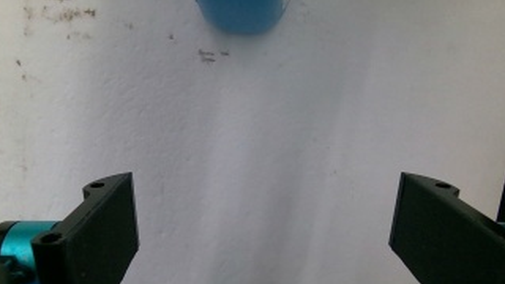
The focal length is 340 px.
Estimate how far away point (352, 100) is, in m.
0.176
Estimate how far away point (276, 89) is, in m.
0.177
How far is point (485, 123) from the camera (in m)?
0.173
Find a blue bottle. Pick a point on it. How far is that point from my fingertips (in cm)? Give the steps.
Where the fingertips would meet: pixel (266, 205), depth ≈ 11.2 cm
Blue bottle: pixel (245, 16), depth ≈ 16.0 cm
Forward = object depth − fingertip depth = 16.0 − 11.2 = 4.8 cm
Right of the fingertips ≈ -0.5 cm
Down from the fingertips ≈ -8.6 cm
Total distance = √(forward² + right² + down²) = √(4.8² + (-0.5)² + (-8.6)²) = 9.9 cm
